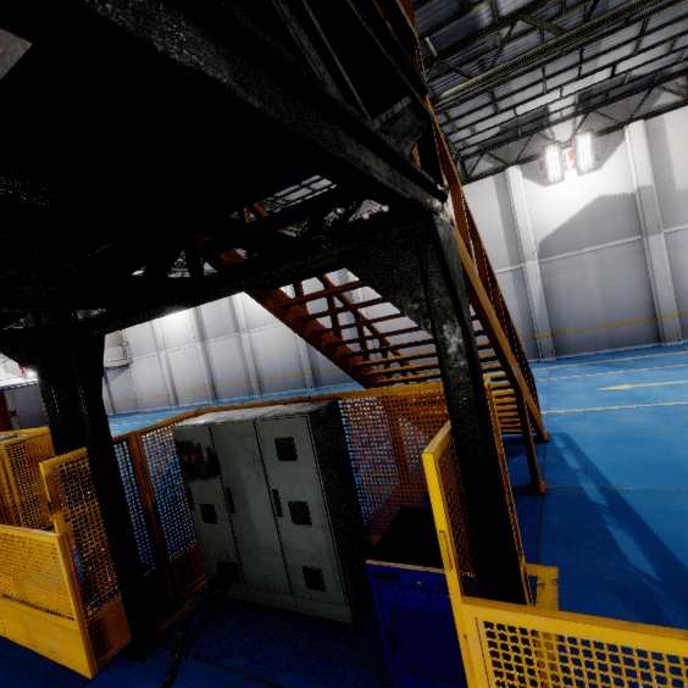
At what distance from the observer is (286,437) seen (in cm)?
399

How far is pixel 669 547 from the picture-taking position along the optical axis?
413 cm

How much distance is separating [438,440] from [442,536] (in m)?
0.46

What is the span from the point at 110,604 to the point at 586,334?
1689cm

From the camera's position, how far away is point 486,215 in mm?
16699

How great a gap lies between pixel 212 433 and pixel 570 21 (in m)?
12.4

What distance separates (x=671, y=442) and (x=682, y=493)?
189 centimetres

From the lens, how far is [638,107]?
13965 millimetres

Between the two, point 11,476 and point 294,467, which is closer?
point 294,467

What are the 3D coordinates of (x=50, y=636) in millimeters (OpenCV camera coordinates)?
(-3277, 3261, 4293)

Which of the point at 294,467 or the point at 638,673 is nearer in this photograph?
the point at 638,673

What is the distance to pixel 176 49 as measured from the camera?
23.8 inches

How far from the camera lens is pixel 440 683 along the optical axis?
2742mm

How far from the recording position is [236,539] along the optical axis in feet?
15.0

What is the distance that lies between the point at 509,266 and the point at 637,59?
7.30m

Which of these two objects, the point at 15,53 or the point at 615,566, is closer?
the point at 15,53

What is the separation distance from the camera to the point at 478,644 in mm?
1899

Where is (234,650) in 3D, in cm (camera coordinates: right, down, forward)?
(-111, 310, 390)

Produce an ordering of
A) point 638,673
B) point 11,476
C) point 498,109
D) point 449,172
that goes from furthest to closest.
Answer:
point 498,109, point 11,476, point 449,172, point 638,673

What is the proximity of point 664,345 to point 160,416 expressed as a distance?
84.2 ft

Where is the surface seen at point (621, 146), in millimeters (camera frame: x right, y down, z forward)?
(10036, -7126, 14302)

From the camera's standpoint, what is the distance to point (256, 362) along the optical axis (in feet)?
78.0

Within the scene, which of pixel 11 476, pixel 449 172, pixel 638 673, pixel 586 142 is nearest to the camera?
pixel 638 673
